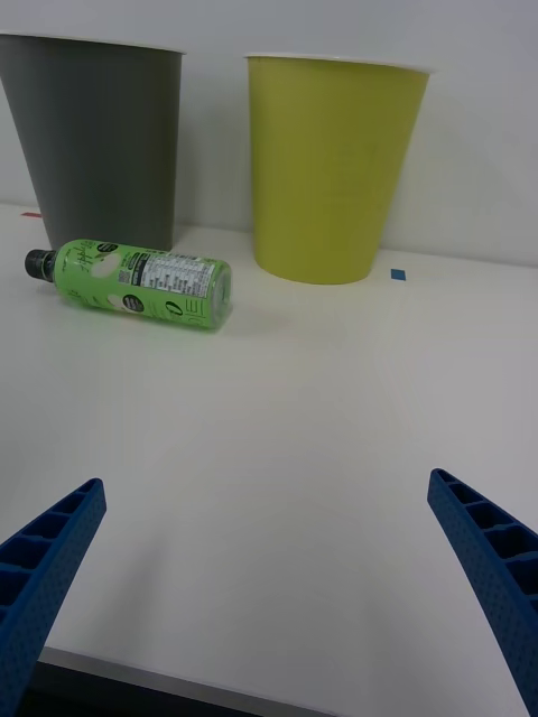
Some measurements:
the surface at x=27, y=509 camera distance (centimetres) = 24
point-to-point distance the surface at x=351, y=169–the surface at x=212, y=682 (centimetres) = 44
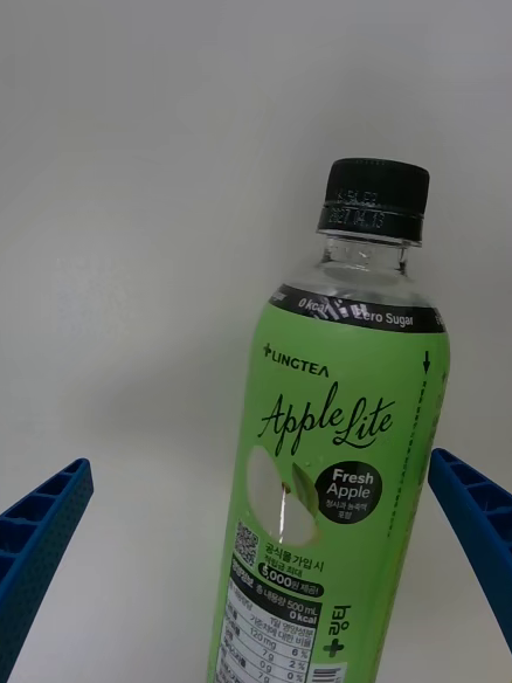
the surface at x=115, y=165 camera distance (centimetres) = 16
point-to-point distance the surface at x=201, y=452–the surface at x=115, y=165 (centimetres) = 11
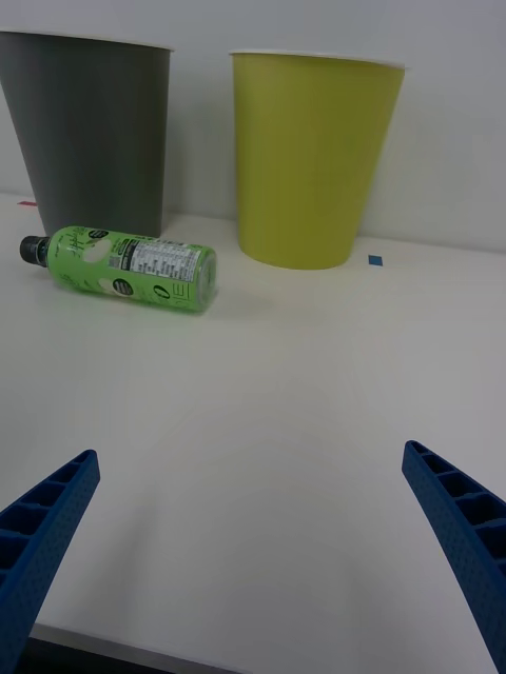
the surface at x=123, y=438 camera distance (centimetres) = 27
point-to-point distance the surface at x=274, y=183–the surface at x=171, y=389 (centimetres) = 28
